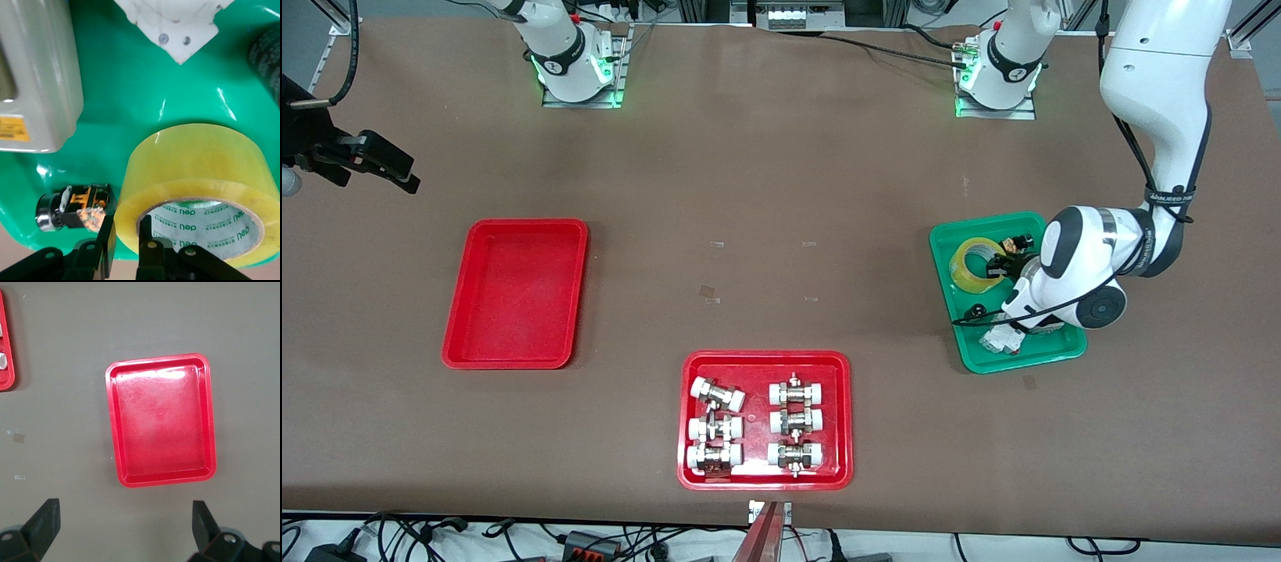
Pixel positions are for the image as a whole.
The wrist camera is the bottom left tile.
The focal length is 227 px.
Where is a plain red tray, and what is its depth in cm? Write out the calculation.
Pixel: (161, 422)
Edges: (156, 357), (168, 484)
Apparent span = √((168 - 156)² + (484 - 357)²) = 128 px
True span ≈ 33.1 cm
Depth = focal length · true span / apparent span = 227 · 33.1 / 128 = 58.7 cm
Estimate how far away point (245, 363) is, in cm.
59.0
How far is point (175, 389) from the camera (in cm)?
59.8
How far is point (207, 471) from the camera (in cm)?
60.4
